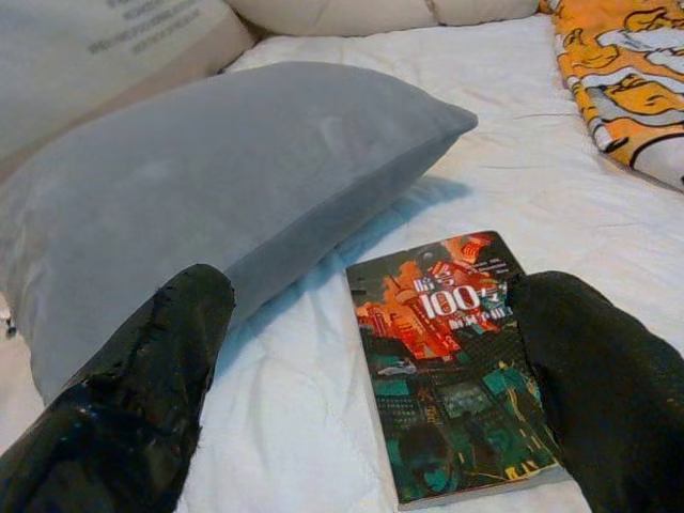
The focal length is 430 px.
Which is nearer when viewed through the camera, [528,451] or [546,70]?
[528,451]

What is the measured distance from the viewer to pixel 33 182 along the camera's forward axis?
291mm

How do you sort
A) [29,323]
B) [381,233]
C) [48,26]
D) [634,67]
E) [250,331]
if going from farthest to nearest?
[634,67]
[48,26]
[381,233]
[250,331]
[29,323]

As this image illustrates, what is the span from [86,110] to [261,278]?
392 millimetres

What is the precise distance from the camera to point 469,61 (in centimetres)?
78.5

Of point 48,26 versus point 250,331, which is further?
point 48,26

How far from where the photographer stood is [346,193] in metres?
0.349

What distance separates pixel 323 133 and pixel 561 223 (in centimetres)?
24.4

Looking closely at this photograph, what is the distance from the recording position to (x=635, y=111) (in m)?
0.544

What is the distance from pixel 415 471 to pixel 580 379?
0.673ft

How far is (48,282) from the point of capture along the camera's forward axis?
246 mm

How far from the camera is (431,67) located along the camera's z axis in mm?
777

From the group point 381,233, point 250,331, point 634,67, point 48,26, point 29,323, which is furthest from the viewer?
point 634,67

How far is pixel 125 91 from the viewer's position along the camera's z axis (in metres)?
0.602

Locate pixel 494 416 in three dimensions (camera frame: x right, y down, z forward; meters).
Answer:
(0.095, 0.097, 0.267)

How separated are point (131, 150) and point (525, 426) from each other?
1.020 ft

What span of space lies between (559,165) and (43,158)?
497mm

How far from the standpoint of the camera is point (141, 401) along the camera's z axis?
0.062 m

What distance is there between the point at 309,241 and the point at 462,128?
18.9cm

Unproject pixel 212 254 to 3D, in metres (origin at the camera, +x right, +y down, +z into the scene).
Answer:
(-0.081, -0.001, 0.281)

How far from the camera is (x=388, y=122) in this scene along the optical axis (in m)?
0.376

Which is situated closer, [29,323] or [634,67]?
[29,323]

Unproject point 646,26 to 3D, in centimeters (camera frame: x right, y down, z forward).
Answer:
(55.5, -41.8, 78.6)
